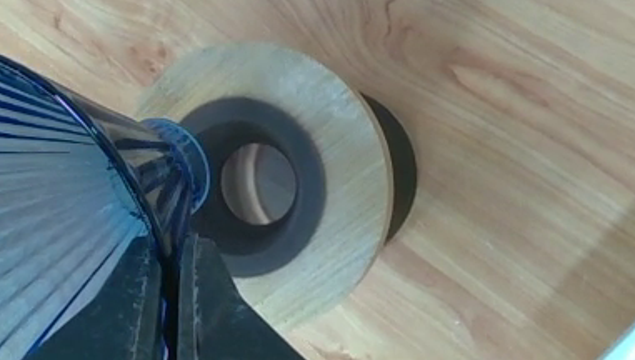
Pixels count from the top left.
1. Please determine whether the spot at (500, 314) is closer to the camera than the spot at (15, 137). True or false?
false
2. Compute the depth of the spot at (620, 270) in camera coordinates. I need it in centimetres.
35.2
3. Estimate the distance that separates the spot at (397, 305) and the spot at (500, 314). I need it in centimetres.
4.8
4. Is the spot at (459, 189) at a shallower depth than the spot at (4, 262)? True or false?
false
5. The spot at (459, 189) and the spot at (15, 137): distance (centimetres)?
24.4
